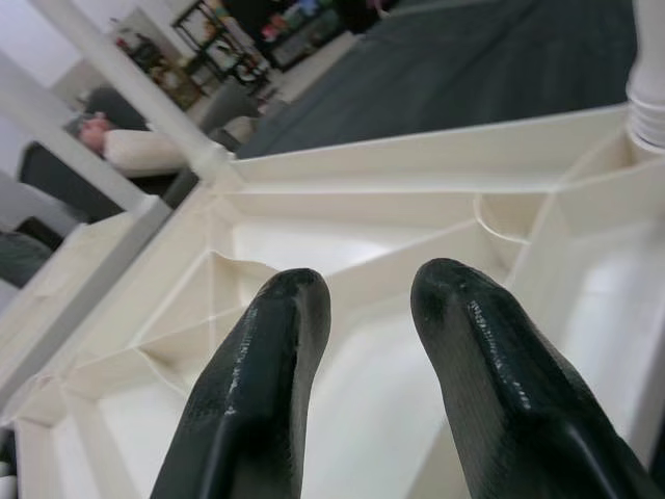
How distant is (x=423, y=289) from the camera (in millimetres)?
91

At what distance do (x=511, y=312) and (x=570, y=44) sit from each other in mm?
319

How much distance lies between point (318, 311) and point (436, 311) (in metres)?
0.024

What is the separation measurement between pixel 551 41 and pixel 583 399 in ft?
1.150

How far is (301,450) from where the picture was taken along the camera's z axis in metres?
0.070

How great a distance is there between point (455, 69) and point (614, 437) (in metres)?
0.401

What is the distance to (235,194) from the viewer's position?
0.349 meters

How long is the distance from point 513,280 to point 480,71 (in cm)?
29.8

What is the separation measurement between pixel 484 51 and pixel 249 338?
404 mm

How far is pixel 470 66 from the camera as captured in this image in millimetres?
385

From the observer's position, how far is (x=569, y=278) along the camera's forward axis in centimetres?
13.9

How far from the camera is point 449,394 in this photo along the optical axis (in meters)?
0.084

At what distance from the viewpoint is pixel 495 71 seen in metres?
0.350

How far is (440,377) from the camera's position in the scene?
0.090m

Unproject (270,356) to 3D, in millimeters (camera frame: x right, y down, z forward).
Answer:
(-10, 16, 63)

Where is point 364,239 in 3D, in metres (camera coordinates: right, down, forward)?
(0.014, -0.005, 0.224)

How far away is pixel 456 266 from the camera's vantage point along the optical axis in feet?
0.285

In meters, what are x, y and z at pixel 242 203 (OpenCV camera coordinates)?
(-0.077, -0.037, 0.343)
